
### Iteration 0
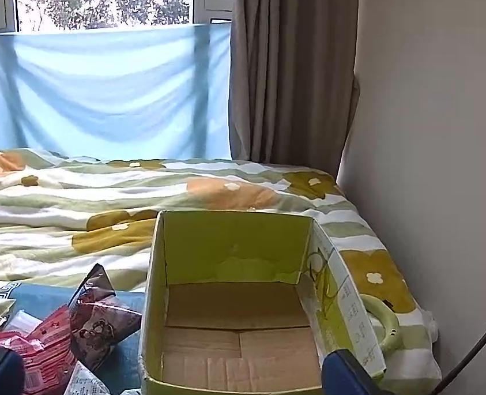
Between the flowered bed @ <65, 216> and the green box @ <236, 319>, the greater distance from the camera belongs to the flowered bed.

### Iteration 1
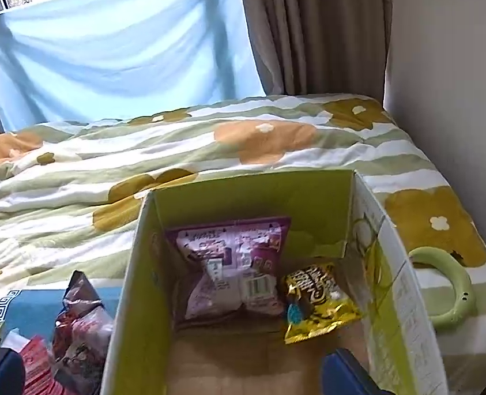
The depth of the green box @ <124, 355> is 23.1 cm.
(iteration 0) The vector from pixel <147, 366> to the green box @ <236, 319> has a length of 19.4 cm.
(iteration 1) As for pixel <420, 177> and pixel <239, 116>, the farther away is pixel <239, 116>.
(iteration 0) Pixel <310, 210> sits 111.2 cm from the camera.
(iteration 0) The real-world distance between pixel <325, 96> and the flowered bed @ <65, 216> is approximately 111.0 cm.
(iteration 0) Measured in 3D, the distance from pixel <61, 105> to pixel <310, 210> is 115.2 cm.
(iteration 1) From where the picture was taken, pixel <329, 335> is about 33.1 cm away.
